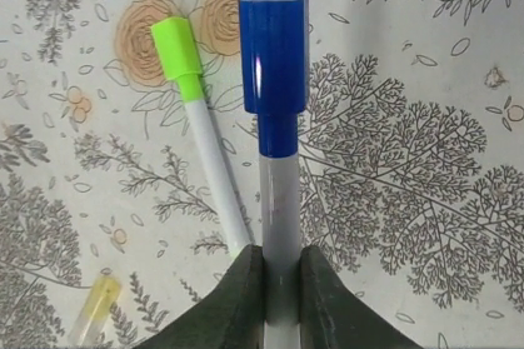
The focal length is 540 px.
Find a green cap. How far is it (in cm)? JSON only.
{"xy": [171, 31], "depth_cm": 21.9}
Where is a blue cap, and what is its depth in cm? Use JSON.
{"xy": [274, 41], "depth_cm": 10.4}
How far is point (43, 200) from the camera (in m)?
0.281
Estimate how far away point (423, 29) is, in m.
0.191
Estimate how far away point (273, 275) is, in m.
0.130
